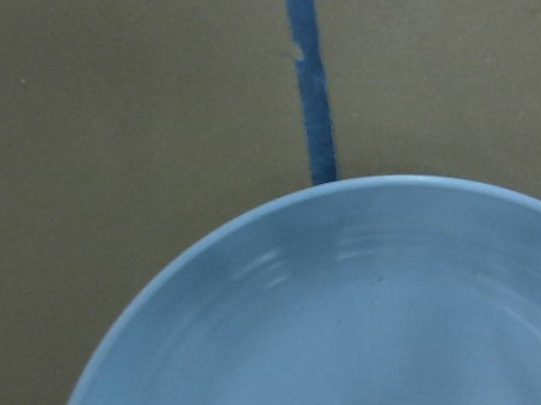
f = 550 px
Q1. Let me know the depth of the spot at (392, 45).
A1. 188 millimetres

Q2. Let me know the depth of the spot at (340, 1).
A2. 192 millimetres

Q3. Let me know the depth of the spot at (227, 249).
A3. 173 millimetres

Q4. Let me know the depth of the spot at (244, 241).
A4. 173 millimetres

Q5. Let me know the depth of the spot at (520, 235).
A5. 168 millimetres

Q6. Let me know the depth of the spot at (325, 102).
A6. 187 millimetres

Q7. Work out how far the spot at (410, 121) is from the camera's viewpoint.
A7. 184 millimetres

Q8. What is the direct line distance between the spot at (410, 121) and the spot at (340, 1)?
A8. 48 millimetres

